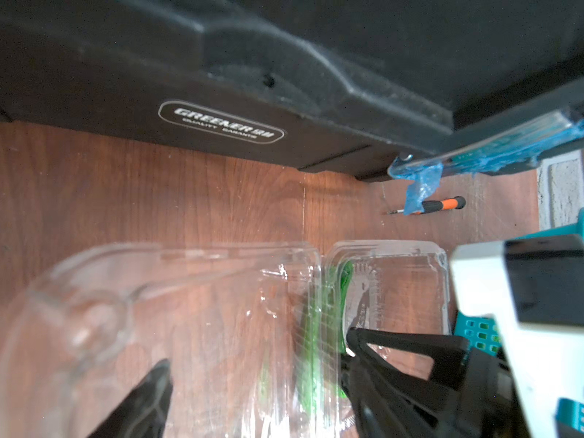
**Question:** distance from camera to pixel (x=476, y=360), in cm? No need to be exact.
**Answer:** It's about 17 centimetres away.

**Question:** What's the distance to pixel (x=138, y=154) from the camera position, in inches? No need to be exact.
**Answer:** The camera is 5 inches from pixel (x=138, y=154).

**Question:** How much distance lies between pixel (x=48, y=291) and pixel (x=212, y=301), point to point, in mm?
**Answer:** approx 87 millimetres

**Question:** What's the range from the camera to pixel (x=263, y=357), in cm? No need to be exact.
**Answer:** 18 centimetres from the camera.

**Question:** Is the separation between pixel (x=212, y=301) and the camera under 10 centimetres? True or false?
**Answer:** false

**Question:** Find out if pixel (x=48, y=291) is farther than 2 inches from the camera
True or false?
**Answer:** true

